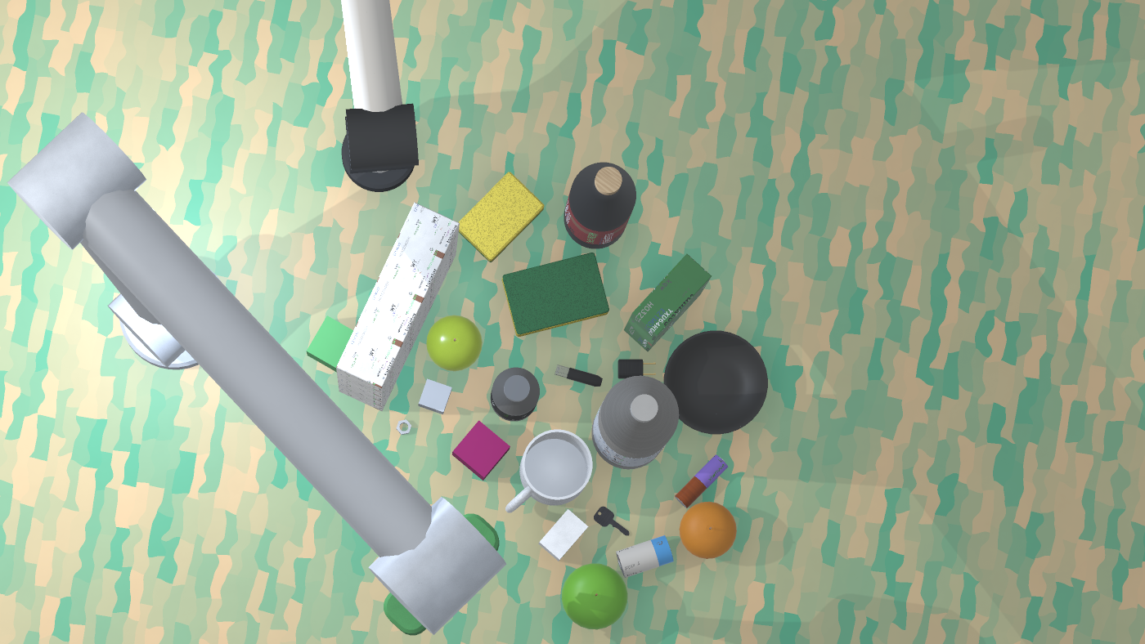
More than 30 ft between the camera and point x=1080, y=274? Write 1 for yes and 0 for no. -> 0
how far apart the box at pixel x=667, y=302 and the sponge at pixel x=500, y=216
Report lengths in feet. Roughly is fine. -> 1 ft
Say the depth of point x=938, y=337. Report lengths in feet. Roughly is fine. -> 16 ft
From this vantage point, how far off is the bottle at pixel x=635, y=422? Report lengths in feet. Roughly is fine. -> 15 ft
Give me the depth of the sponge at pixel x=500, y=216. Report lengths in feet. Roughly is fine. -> 16 ft
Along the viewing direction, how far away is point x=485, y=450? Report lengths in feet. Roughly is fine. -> 16 ft
